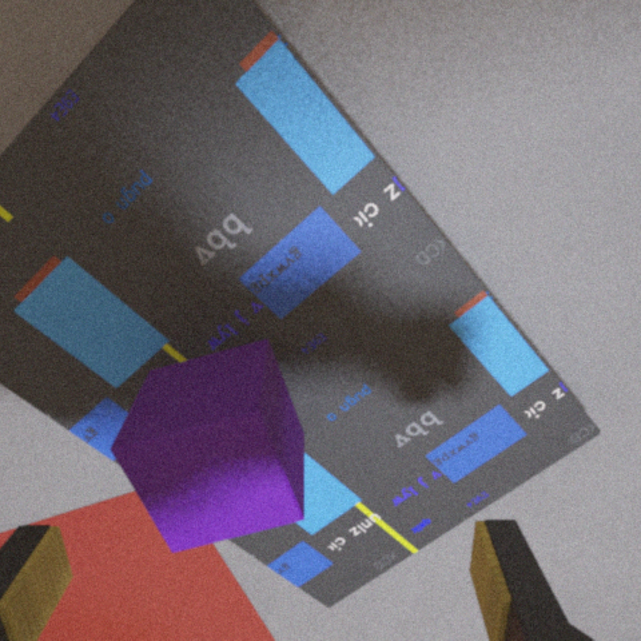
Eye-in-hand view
**How far the fingers are from the cube in millimetres?**
32 millimetres

**Am I to the right of the surface at (71, 91), meaning I should slide left? Yes or no?**
yes

**Can you tell which is nearer the fingertips, the book or the surface at (160, 108)?**
the book

**If the hand keeps moving straight where it points, how far until the fingertips are level with the surface at (167, 4) in millimetres?**
56 millimetres

**how far do the fingers have to go forward to get to the surface at (71, 91)
(Unit: millimetres)**
56 millimetres

**Lateral offset, tool tip to the surface at (167, 4) in millimetres?**
left 27 millimetres

**Which way, up or down in the wrist camera picture, should the jaws move so they point straight at the surface at (167, 4)?**
up

